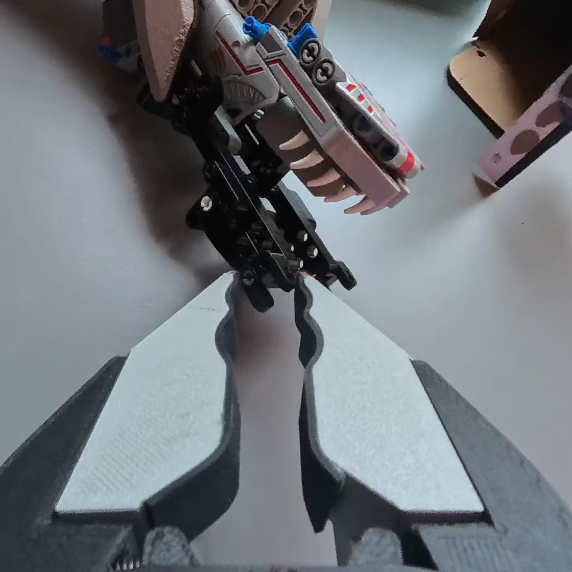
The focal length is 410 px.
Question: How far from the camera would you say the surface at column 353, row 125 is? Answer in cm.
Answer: 12.9cm

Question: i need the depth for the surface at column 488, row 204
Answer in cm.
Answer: 27.1cm

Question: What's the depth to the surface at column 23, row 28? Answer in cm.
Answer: 21.2cm

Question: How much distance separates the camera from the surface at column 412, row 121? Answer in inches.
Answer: 11.0in

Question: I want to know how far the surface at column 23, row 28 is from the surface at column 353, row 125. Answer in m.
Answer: 0.191m

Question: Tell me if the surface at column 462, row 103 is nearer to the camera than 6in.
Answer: No

